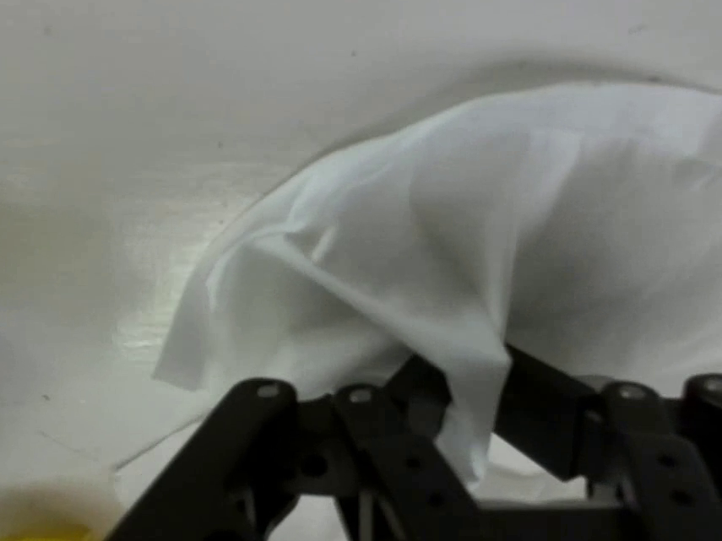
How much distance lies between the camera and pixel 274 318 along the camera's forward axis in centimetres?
16.0

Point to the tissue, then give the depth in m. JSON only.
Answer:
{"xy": [614, 229], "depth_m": 0.149}

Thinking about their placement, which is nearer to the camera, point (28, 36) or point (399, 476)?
point (399, 476)

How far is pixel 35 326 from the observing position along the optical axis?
164mm

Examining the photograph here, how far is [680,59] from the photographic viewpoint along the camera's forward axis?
138mm

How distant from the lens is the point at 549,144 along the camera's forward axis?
0.465ft

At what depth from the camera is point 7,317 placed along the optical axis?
0.163 meters

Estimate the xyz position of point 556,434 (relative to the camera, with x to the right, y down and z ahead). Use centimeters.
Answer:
(3.3, 2.8, 10.5)

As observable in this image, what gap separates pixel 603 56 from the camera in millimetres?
138

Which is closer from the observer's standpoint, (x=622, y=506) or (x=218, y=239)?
(x=622, y=506)

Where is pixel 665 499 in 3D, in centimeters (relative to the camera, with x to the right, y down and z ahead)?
(4.2, 3.2, 8.6)

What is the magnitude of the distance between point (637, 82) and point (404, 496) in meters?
0.104

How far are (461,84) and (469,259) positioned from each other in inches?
1.61

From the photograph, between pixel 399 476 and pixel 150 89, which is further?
pixel 150 89

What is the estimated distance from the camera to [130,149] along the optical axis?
5.77 inches

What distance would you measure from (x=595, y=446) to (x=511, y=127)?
0.239ft

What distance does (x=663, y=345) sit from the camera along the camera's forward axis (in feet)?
0.524

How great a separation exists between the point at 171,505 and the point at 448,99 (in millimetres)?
101
